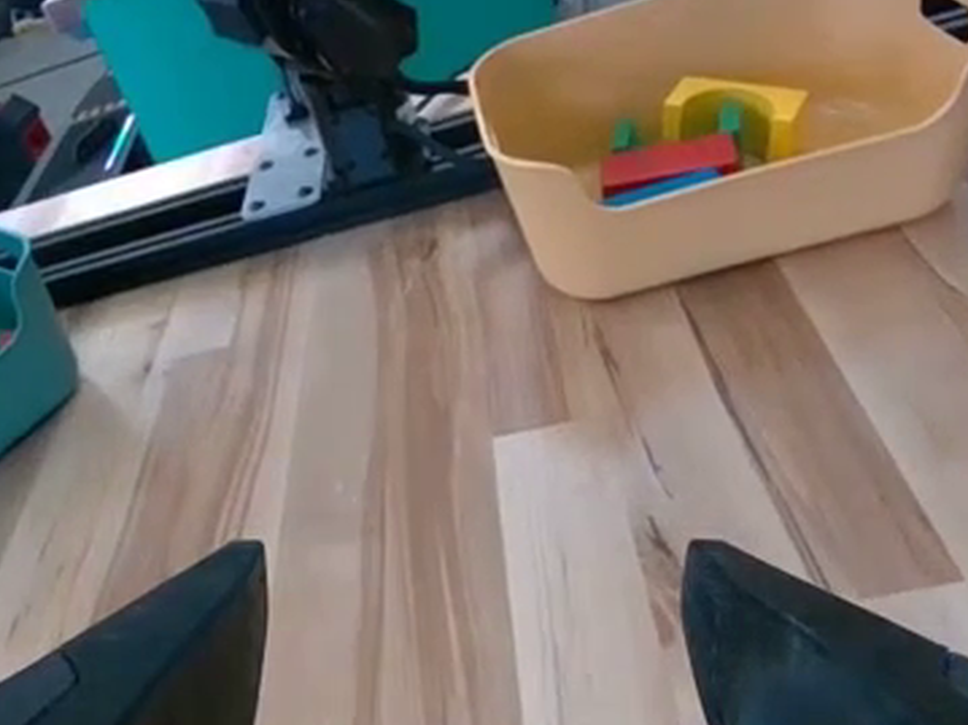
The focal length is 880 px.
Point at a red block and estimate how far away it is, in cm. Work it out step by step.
Position in the image: (634, 168)
Opposite edges: (602, 175), (737, 150)
Size in the image = sqrt((737 - 602)**2 + (175 - 150)**2) = 137 px
True size ~ 6.0 cm
Distance = focal length * true size / size in the image = 880 * 6.0 / 137 = 38.5 cm
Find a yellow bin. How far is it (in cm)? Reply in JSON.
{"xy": [810, 22], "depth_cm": 42.2}
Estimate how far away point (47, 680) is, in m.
0.07
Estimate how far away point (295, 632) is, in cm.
30.9
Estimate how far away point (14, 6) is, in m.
4.19
